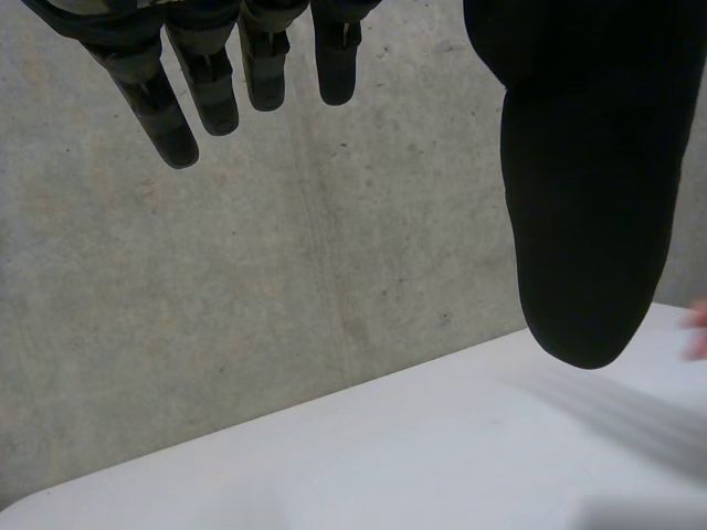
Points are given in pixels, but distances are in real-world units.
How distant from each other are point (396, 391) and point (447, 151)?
1.461 feet

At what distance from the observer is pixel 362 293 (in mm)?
785

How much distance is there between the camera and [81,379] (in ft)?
2.16

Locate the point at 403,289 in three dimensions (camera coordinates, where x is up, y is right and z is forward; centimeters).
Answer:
(-3.9, 9.2, 80.9)

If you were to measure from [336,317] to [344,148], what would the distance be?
29.5 cm

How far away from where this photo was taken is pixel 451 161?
2.663 feet

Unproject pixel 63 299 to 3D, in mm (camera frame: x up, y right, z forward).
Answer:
(-46, -433, 639)

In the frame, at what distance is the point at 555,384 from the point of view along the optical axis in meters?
0.65

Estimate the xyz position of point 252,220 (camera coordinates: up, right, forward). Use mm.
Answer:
(79, -167, 711)

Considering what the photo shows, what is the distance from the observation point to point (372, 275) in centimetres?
78.7

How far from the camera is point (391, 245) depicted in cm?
79.2

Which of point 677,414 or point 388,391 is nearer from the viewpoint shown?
point 677,414

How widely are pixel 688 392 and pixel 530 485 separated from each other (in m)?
0.28

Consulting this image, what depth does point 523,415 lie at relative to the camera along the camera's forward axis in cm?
58.4

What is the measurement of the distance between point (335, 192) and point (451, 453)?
446 millimetres

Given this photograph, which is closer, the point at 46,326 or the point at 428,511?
the point at 428,511

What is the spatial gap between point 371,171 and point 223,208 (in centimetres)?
26.1

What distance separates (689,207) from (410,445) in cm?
92.9

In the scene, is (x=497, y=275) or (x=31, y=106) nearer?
(x=31, y=106)

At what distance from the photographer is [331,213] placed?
751mm

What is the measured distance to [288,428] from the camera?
0.69m
